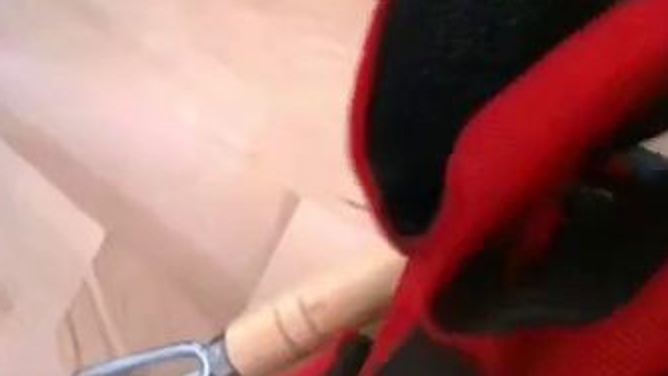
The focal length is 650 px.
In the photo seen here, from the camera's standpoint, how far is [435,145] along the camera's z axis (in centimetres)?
8.7

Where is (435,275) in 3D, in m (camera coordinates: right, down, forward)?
(0.013, 0.011, 0.083)

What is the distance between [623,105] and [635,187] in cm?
1.5

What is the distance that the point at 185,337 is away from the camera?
206 millimetres

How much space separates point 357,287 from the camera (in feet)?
0.531

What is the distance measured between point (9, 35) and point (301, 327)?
0.861 ft

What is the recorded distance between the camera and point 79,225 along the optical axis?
0.855ft

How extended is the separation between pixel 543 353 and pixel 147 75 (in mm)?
220

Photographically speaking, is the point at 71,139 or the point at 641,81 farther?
the point at 71,139

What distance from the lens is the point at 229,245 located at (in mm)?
206

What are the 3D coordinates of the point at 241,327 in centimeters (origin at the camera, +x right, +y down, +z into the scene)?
(-2.4, 3.7, 17.9)

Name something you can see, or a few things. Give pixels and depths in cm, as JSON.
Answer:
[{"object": "bunched gloves", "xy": [613, 337], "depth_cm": 6.8}]

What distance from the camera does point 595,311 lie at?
69mm

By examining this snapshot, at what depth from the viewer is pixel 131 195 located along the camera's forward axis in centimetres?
24.5

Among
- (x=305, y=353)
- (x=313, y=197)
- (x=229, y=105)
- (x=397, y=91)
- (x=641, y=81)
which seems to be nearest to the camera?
(x=641, y=81)

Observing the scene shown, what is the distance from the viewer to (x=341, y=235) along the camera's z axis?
0.179 meters

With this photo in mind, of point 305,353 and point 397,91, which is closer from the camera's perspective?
point 397,91
